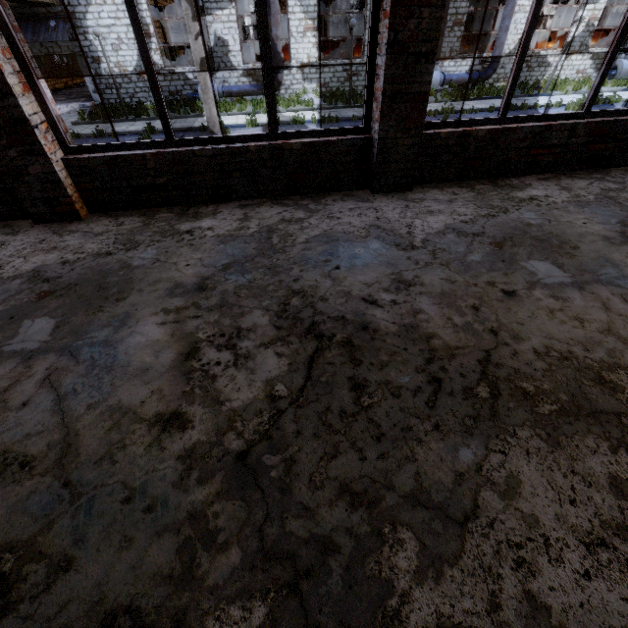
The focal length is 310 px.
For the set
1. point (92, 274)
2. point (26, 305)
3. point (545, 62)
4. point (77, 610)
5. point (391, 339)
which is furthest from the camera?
point (545, 62)

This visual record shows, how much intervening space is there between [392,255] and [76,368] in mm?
2880

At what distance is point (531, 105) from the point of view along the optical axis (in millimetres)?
15117

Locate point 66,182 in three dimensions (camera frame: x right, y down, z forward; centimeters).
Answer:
(-305, -162, 386)

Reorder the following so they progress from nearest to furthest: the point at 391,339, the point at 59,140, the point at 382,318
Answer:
the point at 391,339 → the point at 382,318 → the point at 59,140

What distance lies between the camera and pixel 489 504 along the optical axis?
1.52m

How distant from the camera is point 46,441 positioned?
183 centimetres

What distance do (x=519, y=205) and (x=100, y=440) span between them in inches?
196

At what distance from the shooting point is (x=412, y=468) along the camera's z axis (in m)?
1.65

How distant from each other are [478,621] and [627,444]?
1.28 metres

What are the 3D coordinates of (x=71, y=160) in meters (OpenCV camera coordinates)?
(-2.96, -1.87, 3.83)

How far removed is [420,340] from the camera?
2344mm

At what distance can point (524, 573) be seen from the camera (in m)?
1.32

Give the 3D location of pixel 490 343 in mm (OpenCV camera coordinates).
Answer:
(1286, 219, 2293)

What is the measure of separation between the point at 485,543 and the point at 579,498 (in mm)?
552

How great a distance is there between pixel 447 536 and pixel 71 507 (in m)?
1.82

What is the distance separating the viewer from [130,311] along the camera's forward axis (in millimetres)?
2688

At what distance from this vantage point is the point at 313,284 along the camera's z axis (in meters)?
2.91

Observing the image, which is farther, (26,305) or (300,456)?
(26,305)

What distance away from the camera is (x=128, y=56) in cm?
1756

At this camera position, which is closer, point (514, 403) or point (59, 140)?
point (514, 403)

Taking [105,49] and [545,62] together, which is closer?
[105,49]

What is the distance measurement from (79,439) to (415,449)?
1926mm
